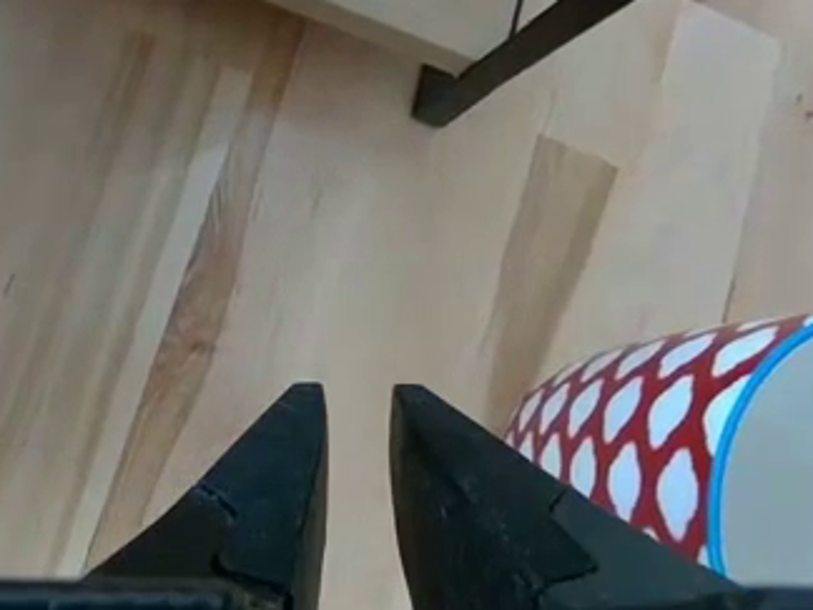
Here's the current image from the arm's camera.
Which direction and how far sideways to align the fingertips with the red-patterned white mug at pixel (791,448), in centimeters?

11.7 centimetres to the right.

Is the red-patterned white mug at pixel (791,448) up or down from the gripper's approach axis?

Down.

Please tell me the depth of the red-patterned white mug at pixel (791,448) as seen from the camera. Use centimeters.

Roughly 20.6 centimetres.

